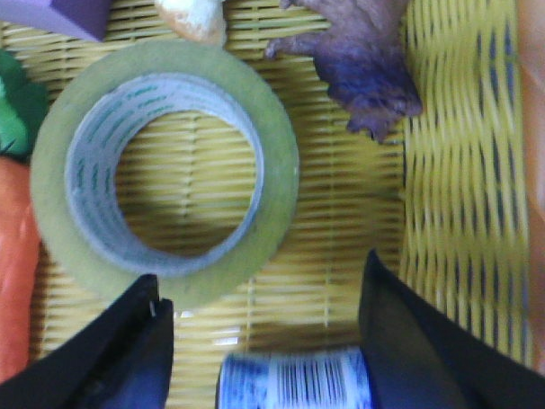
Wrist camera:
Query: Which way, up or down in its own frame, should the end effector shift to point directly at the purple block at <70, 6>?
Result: up
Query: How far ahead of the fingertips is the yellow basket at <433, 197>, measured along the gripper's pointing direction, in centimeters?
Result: 9.1 cm
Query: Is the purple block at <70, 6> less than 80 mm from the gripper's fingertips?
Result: no
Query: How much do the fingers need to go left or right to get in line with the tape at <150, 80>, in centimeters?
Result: left 4.8 cm
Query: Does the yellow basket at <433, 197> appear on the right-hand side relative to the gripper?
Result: yes
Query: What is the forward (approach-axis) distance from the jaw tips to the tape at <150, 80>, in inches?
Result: 3.7 in
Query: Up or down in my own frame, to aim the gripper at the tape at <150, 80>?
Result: up
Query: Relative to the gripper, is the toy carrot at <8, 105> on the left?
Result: yes
